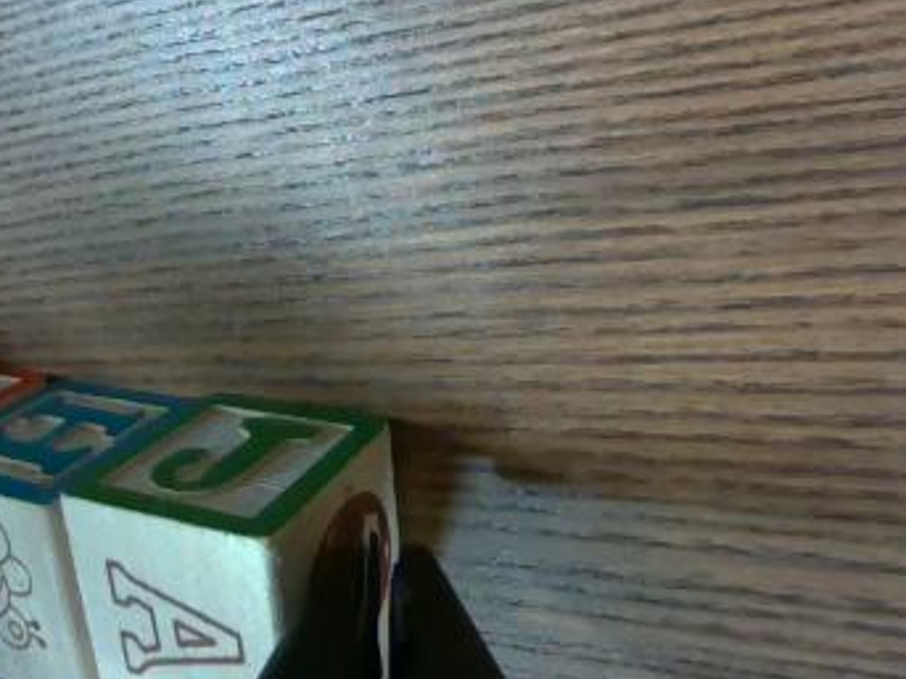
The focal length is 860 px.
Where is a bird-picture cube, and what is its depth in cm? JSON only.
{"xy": [207, 508], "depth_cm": 9.5}
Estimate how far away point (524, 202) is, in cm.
9.6
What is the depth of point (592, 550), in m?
0.104
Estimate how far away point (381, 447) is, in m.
0.108
